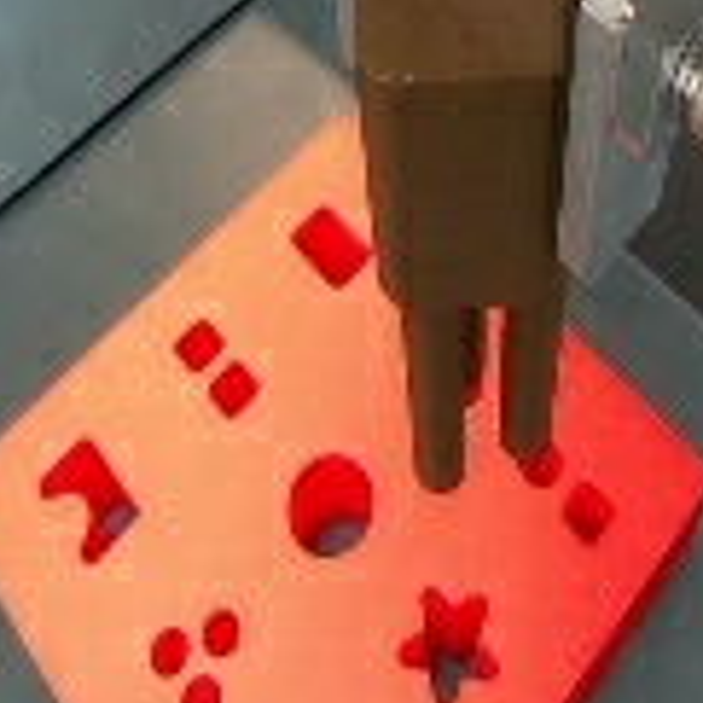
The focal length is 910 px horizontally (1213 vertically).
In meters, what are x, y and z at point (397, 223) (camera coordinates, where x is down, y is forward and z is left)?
(-0.014, 0.134, -0.007)

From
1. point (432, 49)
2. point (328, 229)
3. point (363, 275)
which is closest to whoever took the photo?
point (432, 49)

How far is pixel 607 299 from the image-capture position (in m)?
0.459

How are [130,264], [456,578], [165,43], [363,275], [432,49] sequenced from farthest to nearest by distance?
[165,43] > [130,264] > [363,275] > [456,578] > [432,49]

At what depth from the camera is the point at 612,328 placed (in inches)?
17.79

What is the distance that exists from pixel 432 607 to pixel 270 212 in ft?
0.546

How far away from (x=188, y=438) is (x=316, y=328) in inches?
2.60

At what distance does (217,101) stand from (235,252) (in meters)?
0.137

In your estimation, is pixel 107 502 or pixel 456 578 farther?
pixel 107 502

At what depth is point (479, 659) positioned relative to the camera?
35.3 centimetres

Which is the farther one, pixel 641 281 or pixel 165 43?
pixel 165 43

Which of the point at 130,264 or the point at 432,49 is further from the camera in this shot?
the point at 130,264

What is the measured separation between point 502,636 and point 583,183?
243 millimetres

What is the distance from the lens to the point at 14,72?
0.520m

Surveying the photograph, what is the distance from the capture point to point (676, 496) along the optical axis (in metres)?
0.359

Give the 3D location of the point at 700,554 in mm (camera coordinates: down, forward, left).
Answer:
(69, 398, -157)

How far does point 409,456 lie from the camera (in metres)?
0.379

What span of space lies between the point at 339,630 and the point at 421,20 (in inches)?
10.12

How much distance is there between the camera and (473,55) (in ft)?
0.387

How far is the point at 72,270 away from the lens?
19.81 inches

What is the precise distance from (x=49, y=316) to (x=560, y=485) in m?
0.278

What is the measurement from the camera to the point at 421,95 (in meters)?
0.118

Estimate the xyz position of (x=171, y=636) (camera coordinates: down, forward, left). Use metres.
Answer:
(0.083, 0.364, 0.069)
